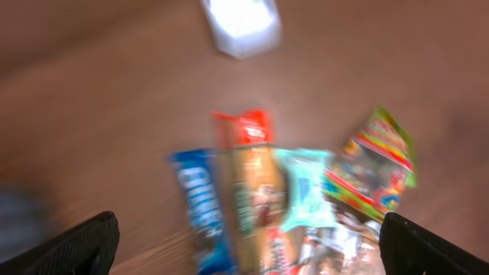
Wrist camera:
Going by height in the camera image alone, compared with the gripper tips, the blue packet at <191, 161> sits higher.
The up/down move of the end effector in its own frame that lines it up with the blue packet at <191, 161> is 127 millimeters down.
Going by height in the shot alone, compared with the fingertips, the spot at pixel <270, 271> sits lower.
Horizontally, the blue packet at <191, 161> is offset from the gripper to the left.
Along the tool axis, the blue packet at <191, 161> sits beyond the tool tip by 254 millimeters.
